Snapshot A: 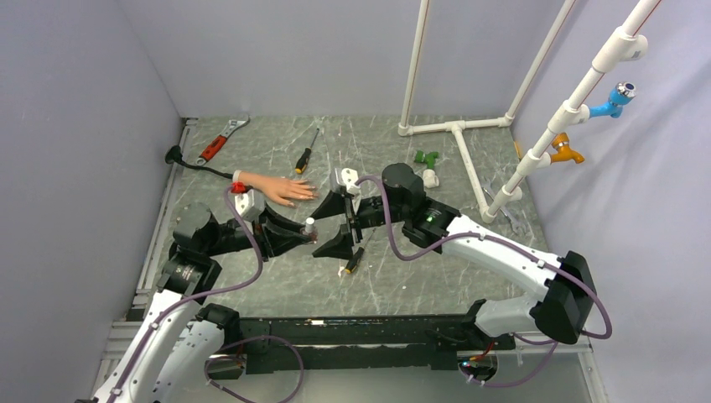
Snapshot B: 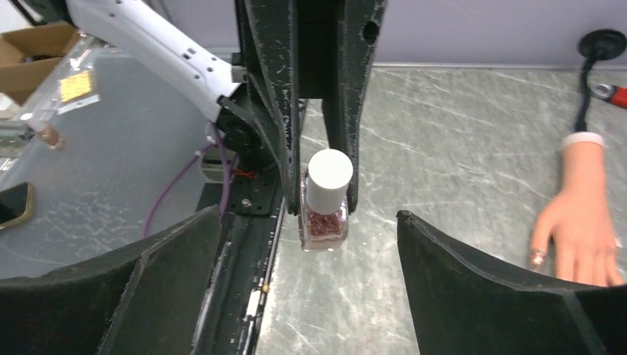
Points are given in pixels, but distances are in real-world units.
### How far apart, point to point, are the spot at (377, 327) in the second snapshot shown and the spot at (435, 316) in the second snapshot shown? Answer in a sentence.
The distance of the spot at (377, 327) in the second snapshot shown from the spot at (435, 316) in the second snapshot shown is about 31.1 centimetres.

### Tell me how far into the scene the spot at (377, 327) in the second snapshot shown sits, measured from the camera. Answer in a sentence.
The spot at (377, 327) in the second snapshot shown lies at roughly 37.6 centimetres from the camera.

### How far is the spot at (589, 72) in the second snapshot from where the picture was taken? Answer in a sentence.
The camera is separated from the spot at (589, 72) in the second snapshot by 56.1 centimetres.

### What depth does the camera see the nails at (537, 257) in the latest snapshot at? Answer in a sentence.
The camera sees the nails at (537, 257) in the latest snapshot at a depth of 38.4 centimetres.

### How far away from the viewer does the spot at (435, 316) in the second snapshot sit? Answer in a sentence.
The z-distance from the camera to the spot at (435, 316) in the second snapshot is 9.7 centimetres.

